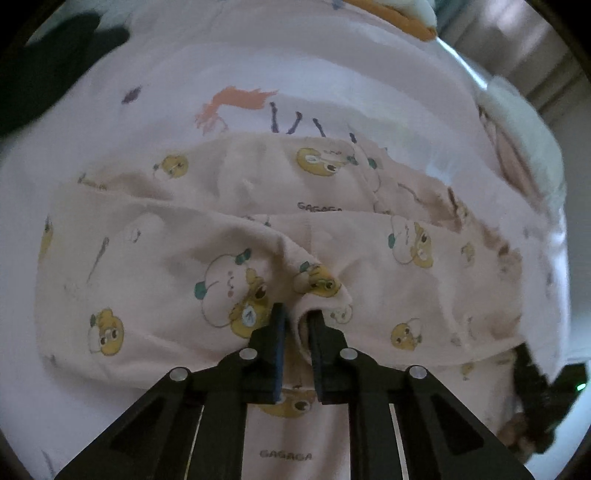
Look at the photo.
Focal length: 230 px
What distance is the pink bedsheet at (259, 67) from the camera at? I need it in millimetres. Roughly is fine. Answer in a sentence.
The z-distance from the camera to the pink bedsheet at (259, 67) is 186 mm.
The spot at (180, 368) and the pink bedsheet at (259, 67): distance? I need it in millimetres. Roughly is fine. Answer in a sentence.
Measured point to point, the spot at (180, 368) and the pink bedsheet at (259, 67) are 273 mm apart.
Could you figure out which of the spot at (251, 239) and the spot at (436, 229) is farther away? Answer in a sentence.
Of the spot at (251, 239) and the spot at (436, 229), the camera is farther from the spot at (436, 229).
For this image, is the camera closer to the spot at (386, 359) or not, when compared with the spot at (180, 368)?
no
In three-dimensional space, how far apart are the spot at (386, 359) and the spot at (181, 330)? I need it in millimetres. Roughly is fine. Answer in a sentence.
Going straight from the spot at (386, 359) to the spot at (181, 330) covers 116 mm.
